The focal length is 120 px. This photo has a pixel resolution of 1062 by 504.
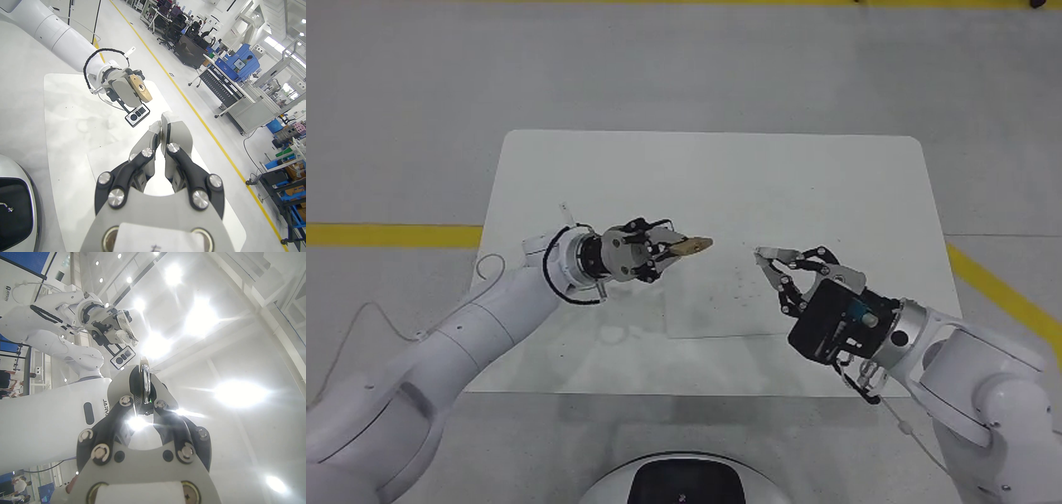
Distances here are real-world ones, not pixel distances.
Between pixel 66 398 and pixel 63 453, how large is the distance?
6.49 inches

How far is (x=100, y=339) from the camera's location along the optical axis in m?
0.218

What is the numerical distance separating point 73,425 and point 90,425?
0.051 m

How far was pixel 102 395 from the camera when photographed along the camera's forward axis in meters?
0.407

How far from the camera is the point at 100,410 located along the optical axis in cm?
38.2

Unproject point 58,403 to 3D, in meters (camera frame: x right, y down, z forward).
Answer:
(-0.287, 0.082, 0.355)

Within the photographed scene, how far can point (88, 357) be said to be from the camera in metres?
0.496

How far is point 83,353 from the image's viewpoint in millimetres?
486

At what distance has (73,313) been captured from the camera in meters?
0.284

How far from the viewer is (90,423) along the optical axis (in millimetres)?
362

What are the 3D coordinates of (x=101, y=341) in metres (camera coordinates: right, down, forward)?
(-0.092, -0.071, 0.221)

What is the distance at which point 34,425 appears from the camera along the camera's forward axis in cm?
30.1

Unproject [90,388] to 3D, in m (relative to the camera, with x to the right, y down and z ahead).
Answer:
(-0.208, 0.039, 0.404)

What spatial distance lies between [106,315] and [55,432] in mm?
359

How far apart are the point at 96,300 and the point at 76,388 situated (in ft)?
0.927

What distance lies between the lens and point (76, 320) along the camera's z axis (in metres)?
0.274

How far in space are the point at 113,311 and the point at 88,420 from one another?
0.327 m
